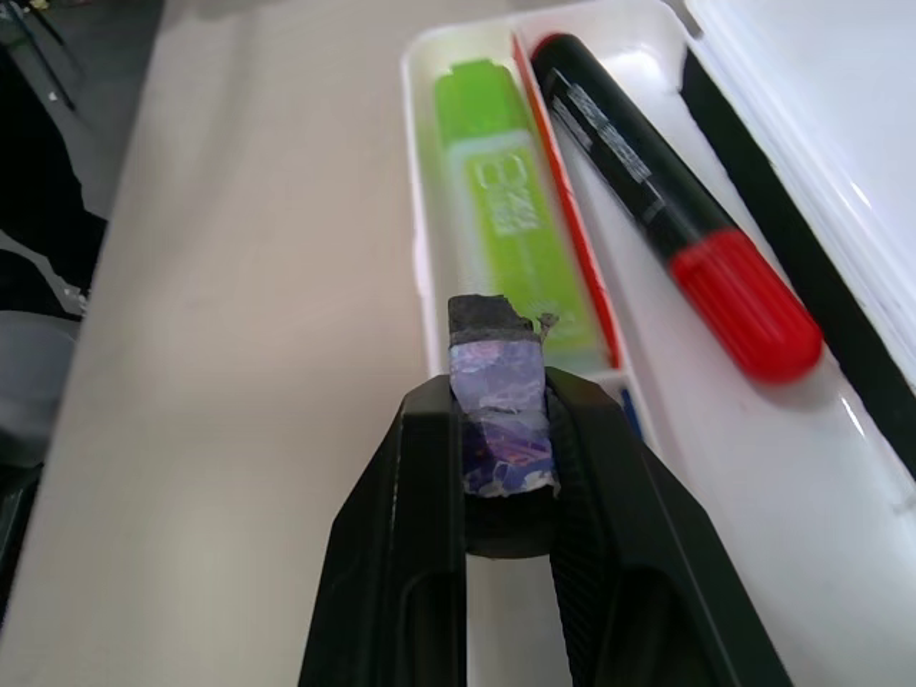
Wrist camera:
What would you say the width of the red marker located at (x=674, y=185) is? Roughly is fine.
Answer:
0.02 m
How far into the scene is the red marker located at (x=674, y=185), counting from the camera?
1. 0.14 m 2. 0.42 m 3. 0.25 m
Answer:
1. 0.14 m
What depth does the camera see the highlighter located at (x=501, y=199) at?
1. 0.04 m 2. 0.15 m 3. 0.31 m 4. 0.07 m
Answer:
2. 0.15 m
